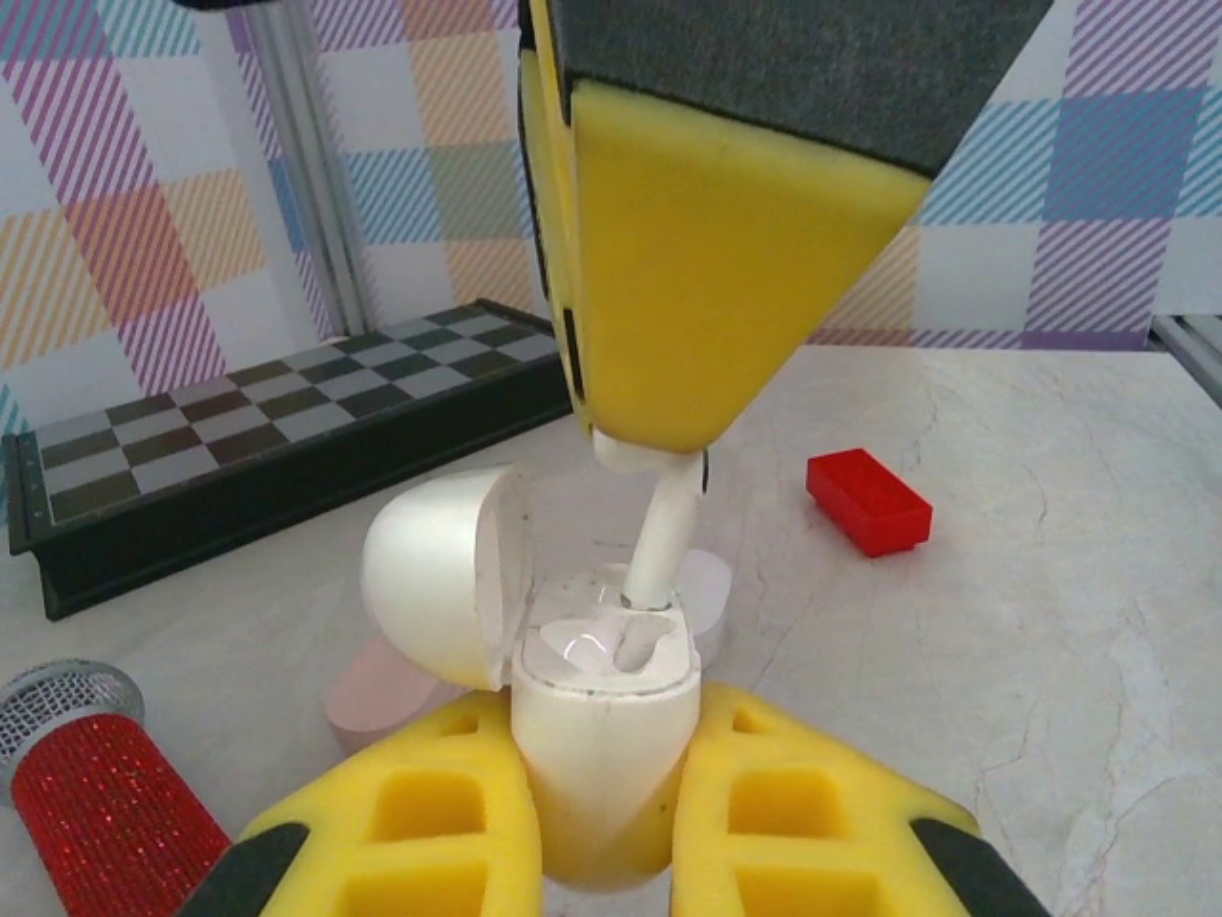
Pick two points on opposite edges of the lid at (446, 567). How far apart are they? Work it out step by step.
True size ≈ 2.1 cm
Endpoints: (446, 476), (446, 679)
Apparent size = 679 - 476 = 203 px
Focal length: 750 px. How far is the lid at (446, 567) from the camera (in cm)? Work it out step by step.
Depth = focal length * true size / apparent size = 750 * 2.1 / 203 = 7.8 cm
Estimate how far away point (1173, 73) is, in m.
0.516
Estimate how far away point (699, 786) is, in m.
0.065
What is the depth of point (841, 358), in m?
0.566
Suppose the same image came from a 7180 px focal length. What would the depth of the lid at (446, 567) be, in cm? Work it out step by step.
Depth = focal length * true size / apparent size = 7180 * 2.1 / 203 = 74.3 cm
